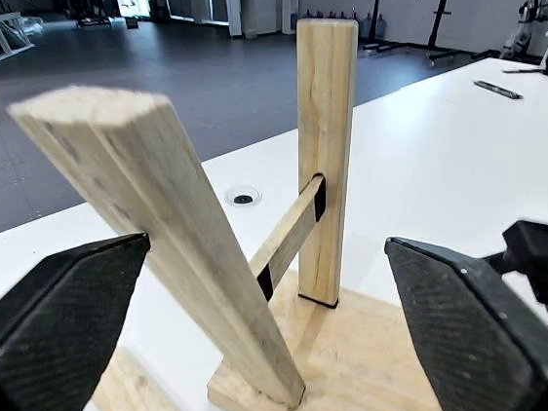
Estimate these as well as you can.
<question>how far away is the spot at (334, 140) from the camera in this shot
I need it in millimetres. No need to be exact. Leave out the unit.</question>
<answer>182</answer>
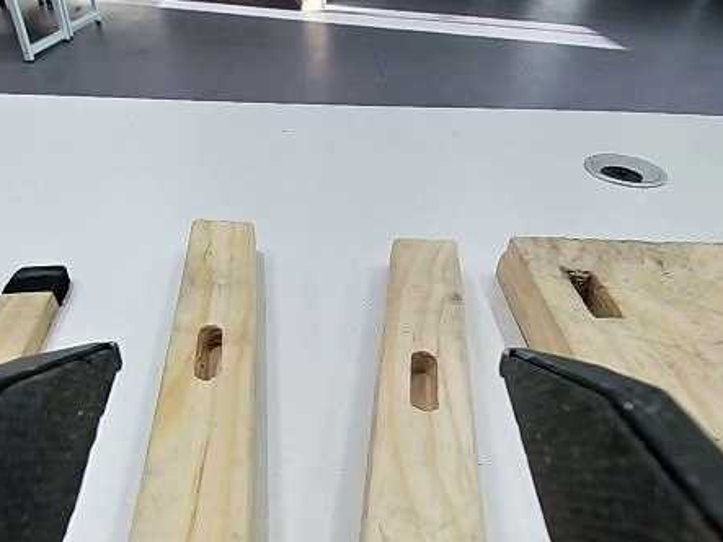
<question>how far away is the spot at (645, 297) from the camera in this shot
I need it in millimetres. No need to be exact. Leave out the unit.</question>
<answer>237</answer>
